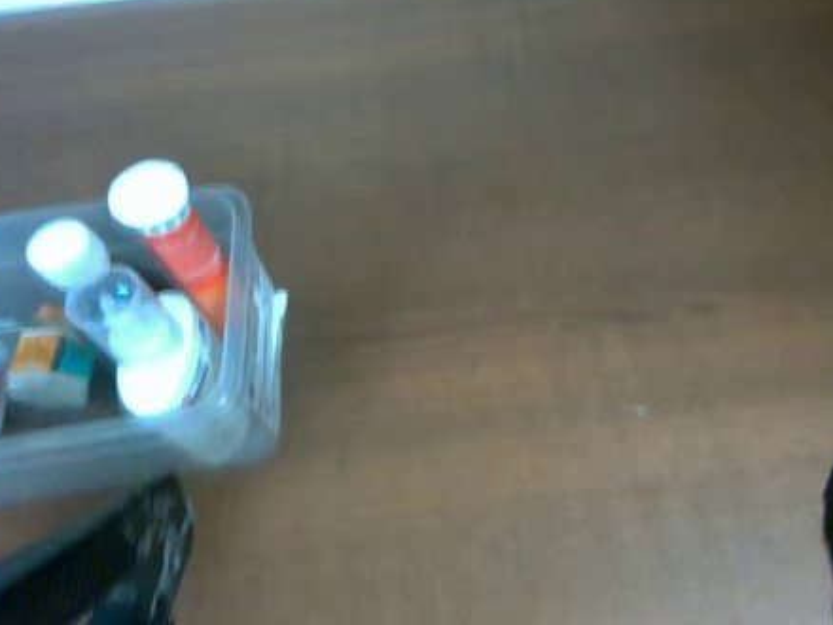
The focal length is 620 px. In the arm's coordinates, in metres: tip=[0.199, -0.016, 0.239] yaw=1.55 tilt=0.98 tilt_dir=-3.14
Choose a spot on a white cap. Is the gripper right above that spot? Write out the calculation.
White cap: at (67, 252)
Where the gripper would land: (496, 611)
Gap right in the image ≈ -0.203 m
Gap up in the image ≈ 0.141 m
Image right, in the arm's axes = (cos(yaw), sin(yaw)) = (cos(1.55), sin(1.55)) = (0.021, 1.000)
Image up, in the arm's axes = (-sin(yaw), cos(yaw)) = (-1.000, 0.021)
Move = gap right · image right + gap up · image up = -0.203 · (0.021, 1.000) + 0.141 · (-1.000, 0.021) = (-0.145, -0.200) m
Goal = tip + move = (0.199, -0.016) + (-0.145, -0.200) = (0.054, -0.216) m
Distance to move = √((-0.145)² + (-0.200)²) = 0.247 m
Lined up (within 0.02 m)? 0.247 ≥ 0.02, so no
